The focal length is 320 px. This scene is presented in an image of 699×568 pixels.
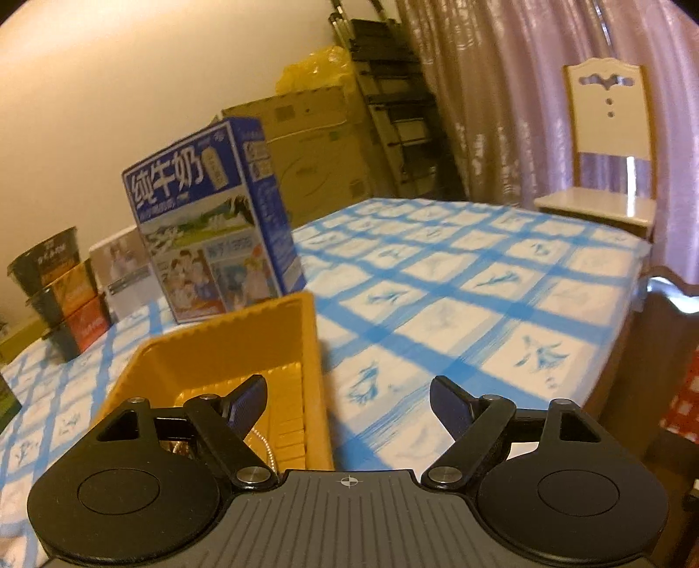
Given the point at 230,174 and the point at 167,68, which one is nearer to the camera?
the point at 230,174

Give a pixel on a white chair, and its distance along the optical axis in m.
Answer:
[607, 157], 0.914 m

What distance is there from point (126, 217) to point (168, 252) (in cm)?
88.8

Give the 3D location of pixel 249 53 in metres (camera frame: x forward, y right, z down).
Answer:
(1.111, -0.446, -1.126)

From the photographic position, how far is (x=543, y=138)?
1.14 meters

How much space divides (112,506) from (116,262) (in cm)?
74.6

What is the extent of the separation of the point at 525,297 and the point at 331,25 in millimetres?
1730

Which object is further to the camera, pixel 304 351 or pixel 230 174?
pixel 230 174

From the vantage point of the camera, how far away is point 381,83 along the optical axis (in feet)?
4.50

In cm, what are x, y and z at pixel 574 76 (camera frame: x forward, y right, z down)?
(80.7, 88.3, -87.9)

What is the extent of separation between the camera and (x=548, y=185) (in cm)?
122.1

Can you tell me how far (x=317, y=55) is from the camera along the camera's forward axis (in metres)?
1.11

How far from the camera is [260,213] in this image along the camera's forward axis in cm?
41.0

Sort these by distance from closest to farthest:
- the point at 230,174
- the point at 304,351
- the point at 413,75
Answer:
the point at 304,351, the point at 230,174, the point at 413,75

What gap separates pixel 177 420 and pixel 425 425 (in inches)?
7.49

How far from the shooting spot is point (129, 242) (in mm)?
608

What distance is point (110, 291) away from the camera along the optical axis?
0.60 m

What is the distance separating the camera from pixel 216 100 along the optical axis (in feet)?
3.65
